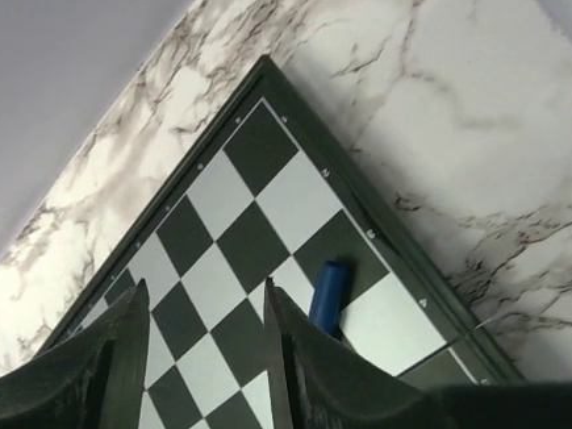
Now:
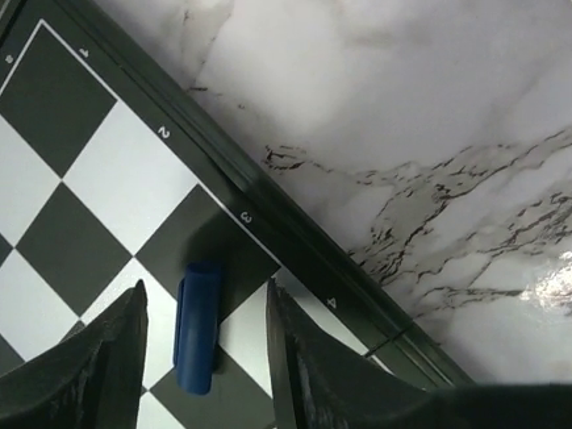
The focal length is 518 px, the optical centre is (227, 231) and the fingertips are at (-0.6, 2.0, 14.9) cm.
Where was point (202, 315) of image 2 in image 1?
[329, 302]
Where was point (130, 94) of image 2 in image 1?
[308, 147]
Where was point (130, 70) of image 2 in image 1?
[311, 133]
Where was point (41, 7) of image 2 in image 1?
[263, 90]
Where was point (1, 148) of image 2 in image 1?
[221, 175]
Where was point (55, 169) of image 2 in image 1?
[252, 191]
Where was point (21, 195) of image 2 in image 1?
[227, 207]
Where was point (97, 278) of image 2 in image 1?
[265, 268]
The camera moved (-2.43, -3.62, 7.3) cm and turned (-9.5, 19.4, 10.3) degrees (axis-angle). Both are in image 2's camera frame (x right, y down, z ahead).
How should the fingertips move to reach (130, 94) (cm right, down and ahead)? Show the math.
In image 1: (308, 147)
Lens distortion: small
Without the rotation = (308, 147) rotated by (9.5, -19.4, -10.3) degrees = (106, 56)
Disparity in y = 56 - 94 = -38 px
Pixels from centre = 56 - 231 = -175 px
Depth = (focal length × move down - pixels from centre × move ahead) / disparity = (518 × (-3.62) - (-175) × 7.3) / (-38) = (-1875.16 - (-1277.5)) / (-38) = -597.66 / (-38) = 15.7 cm
Right of the camera = (x - centre x) × depth / focal length = (130 - 227) × 15.7 / 518 = -2.9 cm
Down from the camera = (y - centre y) × depth / focal length = (94 - 231) × 15.7 / 518 = -4.2 cm
From the fingertips = (right, down, depth) - fingertips = (-2.9, -4.2, 15.7) - (-0.6, 2.0, 14.9) = (-2.3, -6.2, 0.8) cm
Would closing now pinch that exact spot? no
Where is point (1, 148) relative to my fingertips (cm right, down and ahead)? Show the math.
In image 1: (221, 175)
Lens distortion: small
Without the rotation = (221, 175) rotated by (9.5, -19.4, -10.3) degrees = (15, 97)
Disparity in y = 97 - 148 = -51 px
Pixels from centre = 97 - 231 = -134 px
Depth = (focal length × move down - pixels from centre × move ahead) / disparity = (518 × (-3.62) - (-134) × 7.3) / (-51) = (-1875.16 - (-978.2)) / (-51) = -896.96 / (-51) = 17.6 cm
Right of the camera = (x - centre x) × depth / focal length = (1 - 227) × 17.6 / 518 = -7.7 cm
Down from the camera = (y - centre y) × depth / focal length = (148 - 231) × 17.6 / 518 = -2.8 cm
From the fingertips = (right, down, depth) - fingertips = (-7.7, -2.8, 17.6) - (-0.6, 2.0, 14.9) = (-7.1, -4.8, 2.7) cm
Would closing now pinch that exact spot? no
